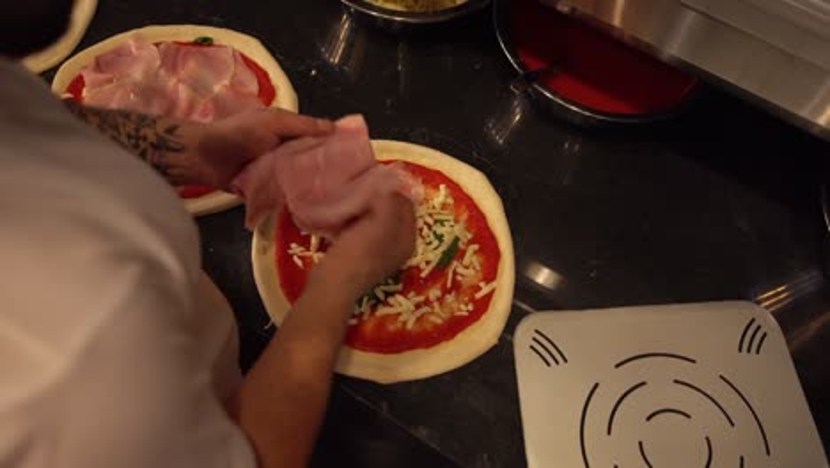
Q: Set the gripper width for the raw pizza dough at 442,350: how wide is it (centimeters)? Tell me briefly.
A: Maybe 27.8 centimetres.
Q: distance from camera to the raw pizza dough at 442,350 (centimeters)? Tell me briefly.
A: 117.0 centimetres.
Q: How far into the scene is the sliced ham piece at 321,179, counting from the camera (centimeters)? Tell me briefly.
A: The depth is 118.1 centimetres.
Q: What is the direct line distance between the raw pizza dough at 442,350 and the sliced ham piece at 321,179 (centimeters)? Tell me briefly.
A: Just about 23.3 centimetres.
